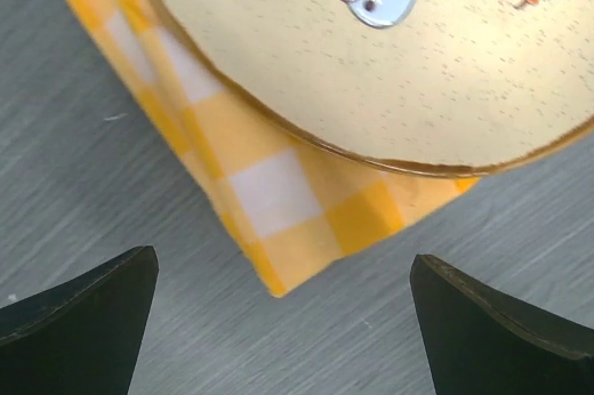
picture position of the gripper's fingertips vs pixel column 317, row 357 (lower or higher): Higher.
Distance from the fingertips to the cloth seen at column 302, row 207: 28 mm.
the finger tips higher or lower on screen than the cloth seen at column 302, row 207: Lower.
